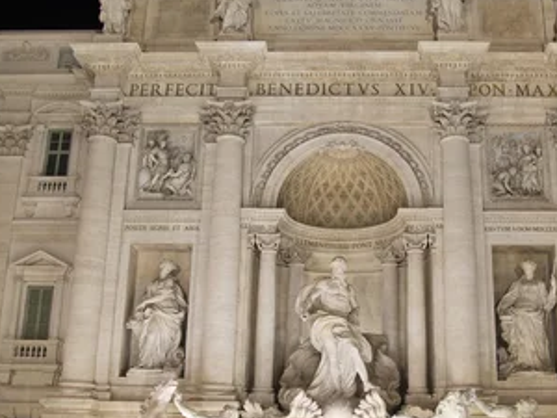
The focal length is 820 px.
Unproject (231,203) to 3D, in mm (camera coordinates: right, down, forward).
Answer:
(-1305, -149, 23269)

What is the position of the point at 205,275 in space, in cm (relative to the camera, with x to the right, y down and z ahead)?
(-202, 187, 2313)

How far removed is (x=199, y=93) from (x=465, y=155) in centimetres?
811

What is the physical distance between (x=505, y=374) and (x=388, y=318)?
12.8 ft

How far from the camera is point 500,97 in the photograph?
2418 centimetres

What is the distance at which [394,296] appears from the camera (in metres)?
24.1

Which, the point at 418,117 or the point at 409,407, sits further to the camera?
the point at 418,117

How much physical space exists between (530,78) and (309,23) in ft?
22.6

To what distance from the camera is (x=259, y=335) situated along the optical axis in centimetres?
2258

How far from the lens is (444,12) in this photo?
2424cm

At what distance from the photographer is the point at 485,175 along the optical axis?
2351cm

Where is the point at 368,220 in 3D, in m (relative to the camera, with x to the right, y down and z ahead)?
(2.79, 0.34, 25.29)

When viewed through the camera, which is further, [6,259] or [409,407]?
[6,259]

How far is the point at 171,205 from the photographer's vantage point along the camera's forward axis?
79.1ft

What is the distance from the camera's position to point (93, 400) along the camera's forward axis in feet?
71.7

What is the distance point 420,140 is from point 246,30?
6.08 metres

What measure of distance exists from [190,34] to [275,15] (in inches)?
105

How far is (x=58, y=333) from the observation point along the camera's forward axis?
23.9 m

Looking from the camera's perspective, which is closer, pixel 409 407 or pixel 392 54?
pixel 409 407

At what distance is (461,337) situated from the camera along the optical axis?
69.6 ft

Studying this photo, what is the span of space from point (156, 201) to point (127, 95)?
136 inches
